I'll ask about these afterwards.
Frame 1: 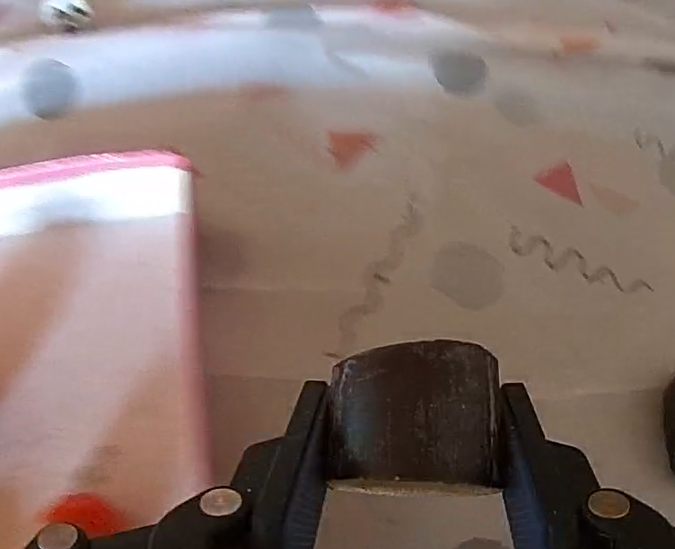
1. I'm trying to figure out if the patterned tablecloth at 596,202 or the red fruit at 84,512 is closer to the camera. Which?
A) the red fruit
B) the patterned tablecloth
A
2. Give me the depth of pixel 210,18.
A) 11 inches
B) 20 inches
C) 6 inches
A
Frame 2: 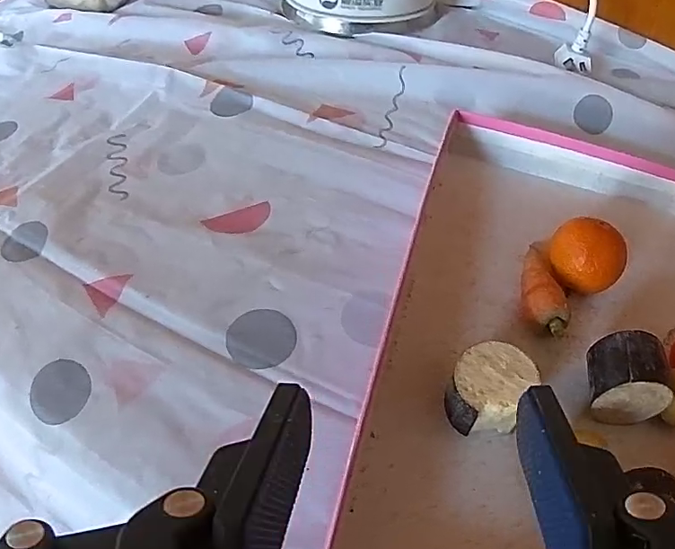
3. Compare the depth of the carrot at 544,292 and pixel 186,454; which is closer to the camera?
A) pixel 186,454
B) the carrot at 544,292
A
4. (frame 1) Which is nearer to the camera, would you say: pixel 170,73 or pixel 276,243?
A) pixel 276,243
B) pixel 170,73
A
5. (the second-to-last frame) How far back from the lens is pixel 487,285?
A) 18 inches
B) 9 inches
B
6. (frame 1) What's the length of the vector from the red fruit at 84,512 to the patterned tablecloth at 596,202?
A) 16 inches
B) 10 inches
B
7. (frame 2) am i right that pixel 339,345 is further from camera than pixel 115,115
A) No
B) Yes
A
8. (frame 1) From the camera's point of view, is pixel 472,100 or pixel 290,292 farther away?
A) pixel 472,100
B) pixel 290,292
A
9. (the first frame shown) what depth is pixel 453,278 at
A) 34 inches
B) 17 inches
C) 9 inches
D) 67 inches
C
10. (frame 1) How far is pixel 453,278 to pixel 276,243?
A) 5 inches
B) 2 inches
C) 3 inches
C
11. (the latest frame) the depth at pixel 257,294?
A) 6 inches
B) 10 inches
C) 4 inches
B
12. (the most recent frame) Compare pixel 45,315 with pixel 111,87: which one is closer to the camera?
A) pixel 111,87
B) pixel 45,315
B
